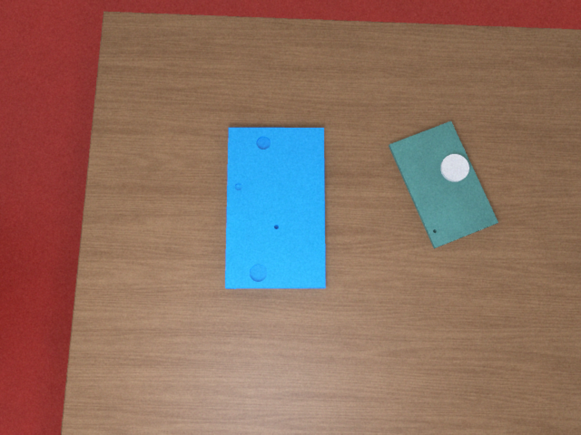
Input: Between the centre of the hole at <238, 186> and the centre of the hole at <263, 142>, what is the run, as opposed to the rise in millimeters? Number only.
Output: 67
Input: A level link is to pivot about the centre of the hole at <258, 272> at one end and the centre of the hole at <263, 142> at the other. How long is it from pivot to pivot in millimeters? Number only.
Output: 171
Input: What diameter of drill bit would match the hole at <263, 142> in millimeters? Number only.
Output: 18
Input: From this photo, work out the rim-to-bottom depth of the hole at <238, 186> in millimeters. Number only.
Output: 4
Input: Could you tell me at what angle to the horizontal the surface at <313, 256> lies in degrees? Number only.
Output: 0
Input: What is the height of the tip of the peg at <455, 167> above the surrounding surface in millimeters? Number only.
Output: 6
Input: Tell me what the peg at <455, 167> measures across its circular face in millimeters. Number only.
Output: 36
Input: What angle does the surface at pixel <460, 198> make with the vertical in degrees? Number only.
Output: 90
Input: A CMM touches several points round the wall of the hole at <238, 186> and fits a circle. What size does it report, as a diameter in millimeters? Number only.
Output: 10
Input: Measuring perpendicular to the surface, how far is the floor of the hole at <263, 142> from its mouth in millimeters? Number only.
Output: 6
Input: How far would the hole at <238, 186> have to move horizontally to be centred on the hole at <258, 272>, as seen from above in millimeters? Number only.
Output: 115
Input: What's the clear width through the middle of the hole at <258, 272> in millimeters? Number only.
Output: 22
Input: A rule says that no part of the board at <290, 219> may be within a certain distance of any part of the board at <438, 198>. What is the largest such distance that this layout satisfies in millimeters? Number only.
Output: 87
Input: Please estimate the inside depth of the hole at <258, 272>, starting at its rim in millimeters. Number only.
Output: 6
